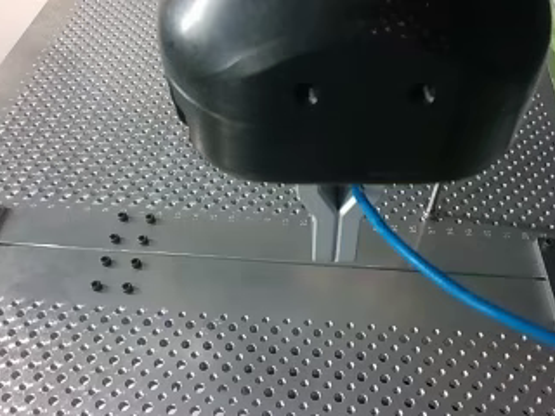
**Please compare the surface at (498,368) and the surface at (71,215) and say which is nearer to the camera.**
the surface at (498,368)

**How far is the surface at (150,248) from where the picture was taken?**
0.554 m from the camera.

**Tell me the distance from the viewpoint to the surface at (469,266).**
0.536 m.

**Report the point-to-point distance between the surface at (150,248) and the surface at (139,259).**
Approximately 0.018 m.

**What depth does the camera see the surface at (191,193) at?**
About 0.609 m.

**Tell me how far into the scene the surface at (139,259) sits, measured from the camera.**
I'd estimate 0.542 m.

